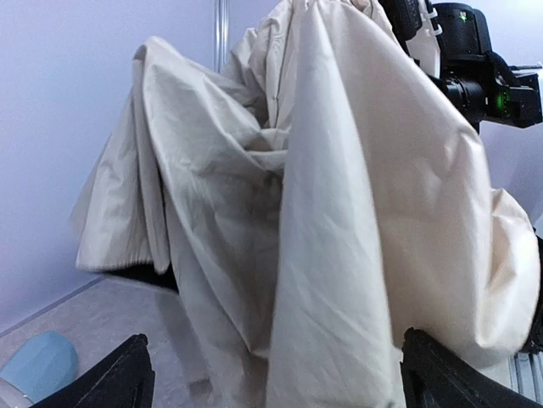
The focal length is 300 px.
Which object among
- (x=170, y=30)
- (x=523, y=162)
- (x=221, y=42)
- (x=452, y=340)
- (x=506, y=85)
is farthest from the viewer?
(x=221, y=42)

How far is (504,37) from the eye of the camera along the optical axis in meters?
0.429

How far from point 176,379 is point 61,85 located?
1.627ft

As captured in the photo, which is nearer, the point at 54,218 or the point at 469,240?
the point at 469,240

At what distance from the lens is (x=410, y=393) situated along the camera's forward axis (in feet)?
0.275

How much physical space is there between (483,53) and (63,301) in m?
0.712

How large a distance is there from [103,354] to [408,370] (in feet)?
1.348

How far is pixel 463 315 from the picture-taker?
2.97 inches

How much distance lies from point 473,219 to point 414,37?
0.534 ft

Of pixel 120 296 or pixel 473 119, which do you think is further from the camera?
pixel 120 296

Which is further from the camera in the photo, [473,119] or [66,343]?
[66,343]

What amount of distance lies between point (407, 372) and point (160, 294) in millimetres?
478

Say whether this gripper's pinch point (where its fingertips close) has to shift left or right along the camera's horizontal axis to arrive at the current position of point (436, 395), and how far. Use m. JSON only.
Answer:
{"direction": "right", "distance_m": 0.049}

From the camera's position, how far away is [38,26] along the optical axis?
1.065 feet

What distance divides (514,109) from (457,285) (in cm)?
24.1

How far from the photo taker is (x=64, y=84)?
405 mm

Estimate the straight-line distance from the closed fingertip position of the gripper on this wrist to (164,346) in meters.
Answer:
0.353

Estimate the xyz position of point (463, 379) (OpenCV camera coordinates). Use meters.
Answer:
(0.050, 0.046, 0.058)

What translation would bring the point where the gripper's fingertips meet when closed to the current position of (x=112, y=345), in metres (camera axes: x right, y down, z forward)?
(-0.234, 0.154, 0.266)

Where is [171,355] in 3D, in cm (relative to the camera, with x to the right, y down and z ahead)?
(-13.7, 20.6, 35.9)

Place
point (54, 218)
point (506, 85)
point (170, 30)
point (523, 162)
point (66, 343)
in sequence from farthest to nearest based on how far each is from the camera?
point (170, 30) > point (523, 162) > point (54, 218) > point (66, 343) > point (506, 85)

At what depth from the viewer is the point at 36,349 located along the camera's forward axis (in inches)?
9.54

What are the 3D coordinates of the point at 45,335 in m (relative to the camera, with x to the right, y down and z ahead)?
(-0.280, 0.161, 0.271)

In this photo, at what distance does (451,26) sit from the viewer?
8.05 inches

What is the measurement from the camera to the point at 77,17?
1.255ft

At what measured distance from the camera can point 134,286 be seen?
19.88 inches

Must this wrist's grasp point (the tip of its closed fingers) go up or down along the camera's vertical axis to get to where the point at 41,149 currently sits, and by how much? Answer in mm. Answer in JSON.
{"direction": "up", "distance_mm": 143}
